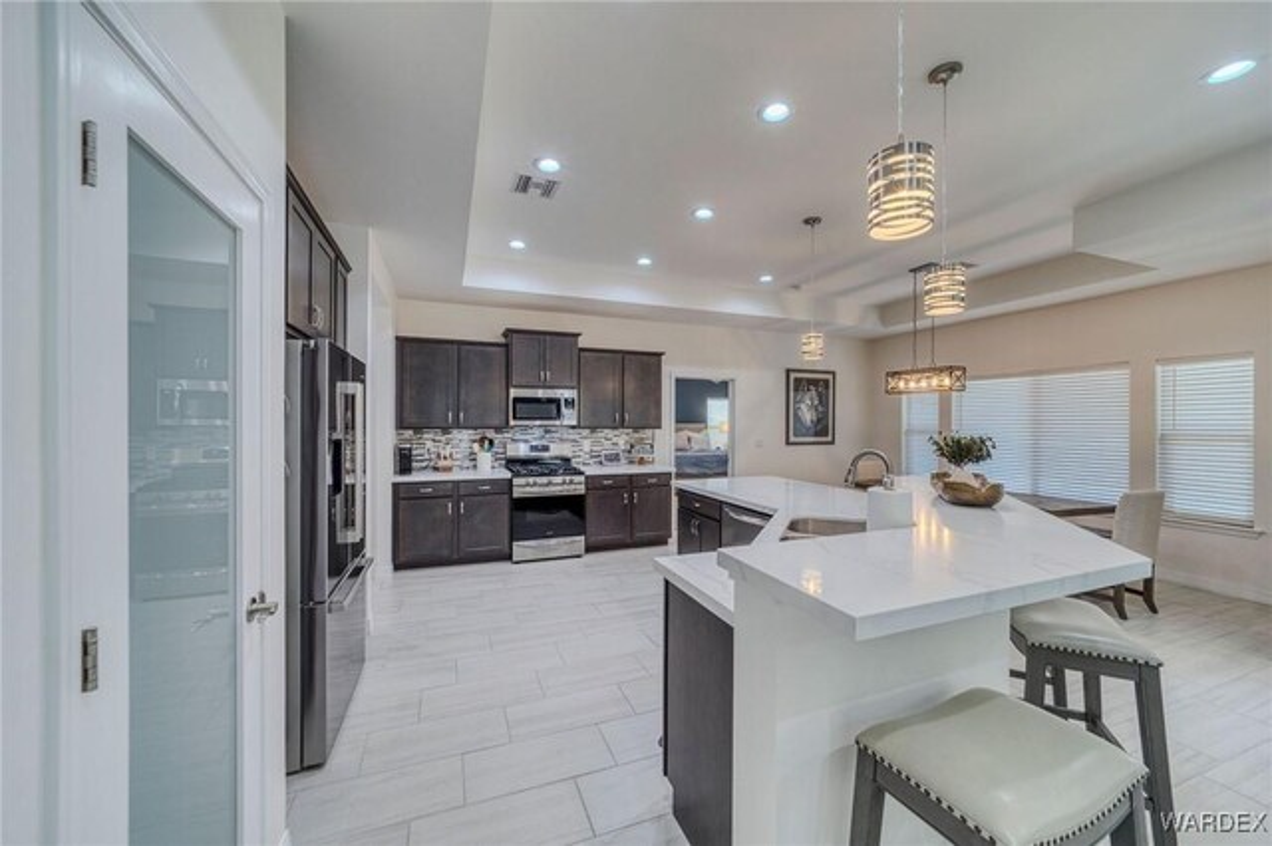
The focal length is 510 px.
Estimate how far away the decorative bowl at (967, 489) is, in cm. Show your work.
Endpoints: (931, 485), (1004, 489)
True size ≈ 34.2 cm
Size in the image = √((1004 - 931)² + (489 - 485)²) = 73 px
Depth = focal length · true size / size in the image = 510 · 34.2 / 73 = 238.9 cm
